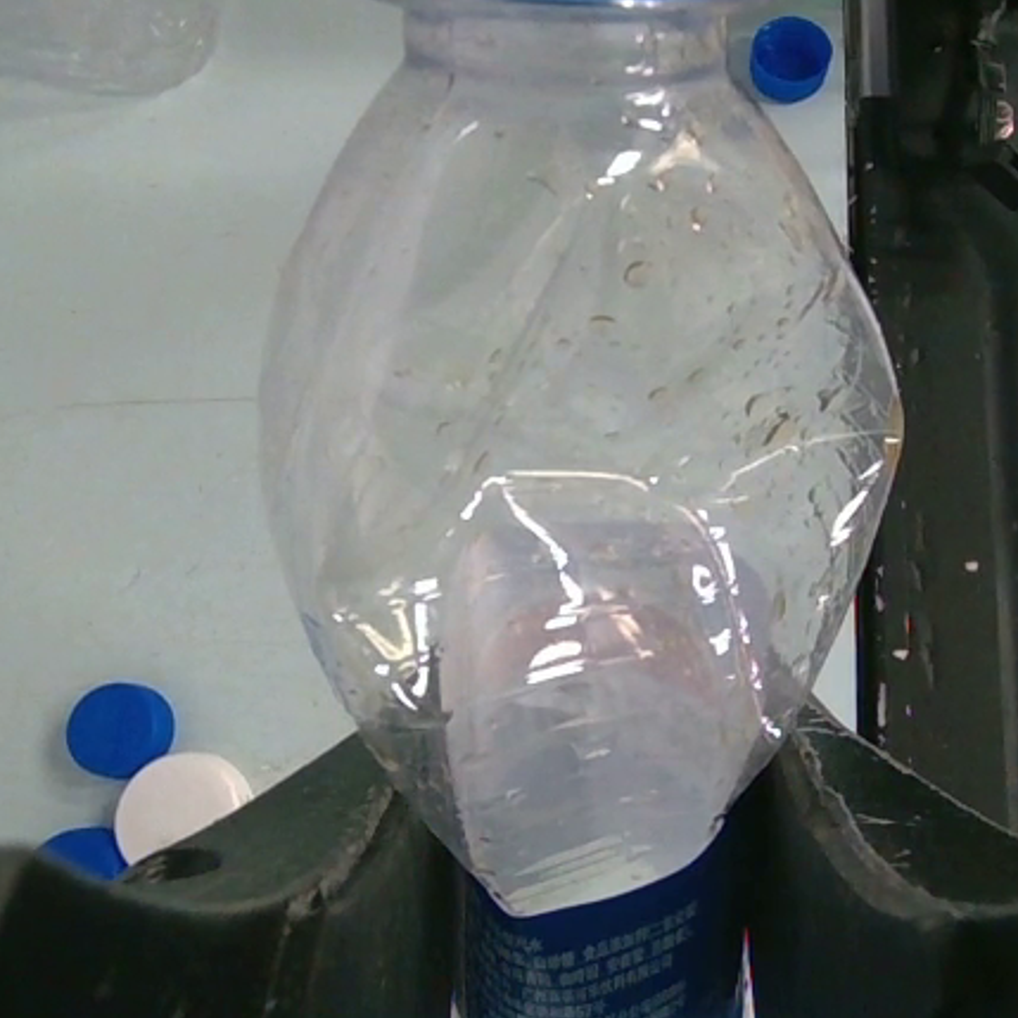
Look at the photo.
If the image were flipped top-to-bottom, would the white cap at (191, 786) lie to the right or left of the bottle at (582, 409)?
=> left
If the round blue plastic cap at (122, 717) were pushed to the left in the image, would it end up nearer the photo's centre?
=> no
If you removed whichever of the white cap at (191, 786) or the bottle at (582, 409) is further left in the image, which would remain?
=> the bottle
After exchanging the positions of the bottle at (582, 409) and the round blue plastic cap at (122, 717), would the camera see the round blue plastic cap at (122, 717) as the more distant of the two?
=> no
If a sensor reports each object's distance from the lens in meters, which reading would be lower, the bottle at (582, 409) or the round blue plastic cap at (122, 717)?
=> the bottle
